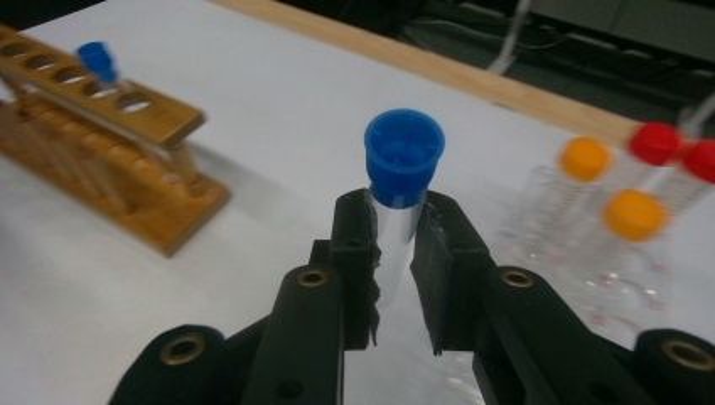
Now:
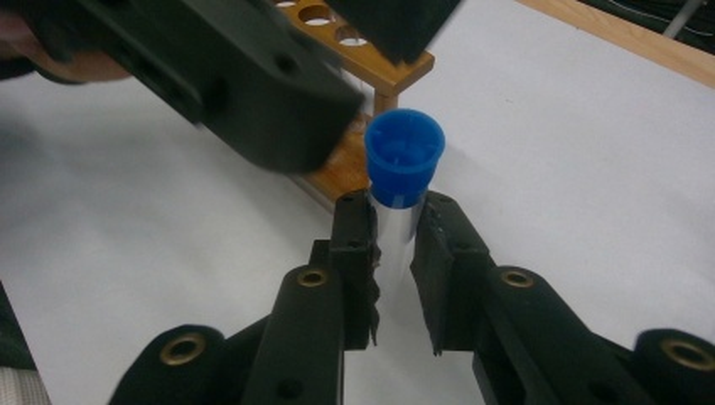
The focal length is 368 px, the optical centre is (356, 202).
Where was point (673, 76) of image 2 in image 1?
[451, 93]
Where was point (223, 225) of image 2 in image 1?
[38, 293]
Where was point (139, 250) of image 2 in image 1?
out of view
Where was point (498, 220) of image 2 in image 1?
[304, 235]
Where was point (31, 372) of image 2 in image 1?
out of view
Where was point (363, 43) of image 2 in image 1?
[144, 106]
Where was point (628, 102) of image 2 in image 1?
hidden
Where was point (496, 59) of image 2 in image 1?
[310, 97]
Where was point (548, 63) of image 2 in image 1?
[354, 94]
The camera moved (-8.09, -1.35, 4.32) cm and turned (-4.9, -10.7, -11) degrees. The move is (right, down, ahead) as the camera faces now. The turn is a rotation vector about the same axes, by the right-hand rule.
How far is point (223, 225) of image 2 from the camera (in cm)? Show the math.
In image 1: (38, 293)
Lens distortion: small
With the camera's turn undone = (38, 293) rotated by (4.9, 10.7, 11) degrees = (138, 203)
Shift in x = 138 - 223 = -85 px
Pixels from centre = 138 - 356 = -218 px
Depth = (focal length * move right - pixels from centre * move ahead) / shift = (368 * (-8.09) - (-218) * 4.32) / (-85) = (-2977.12 - (-941.76)) / (-85) = -2035.36 / (-85) = 23.9 cm
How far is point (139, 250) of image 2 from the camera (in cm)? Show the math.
In image 1: out of view, so can't triangulate
Depth ≈ 22.2 cm
